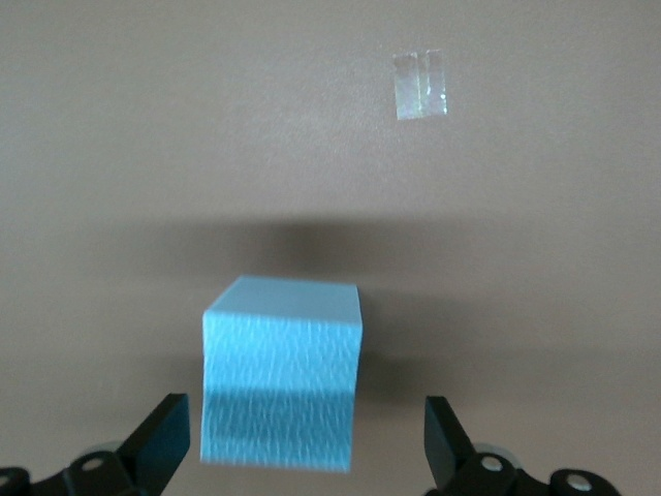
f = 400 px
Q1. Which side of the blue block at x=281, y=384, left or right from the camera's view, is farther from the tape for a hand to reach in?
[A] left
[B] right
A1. A

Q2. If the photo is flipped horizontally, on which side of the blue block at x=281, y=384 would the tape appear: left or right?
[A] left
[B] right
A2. A

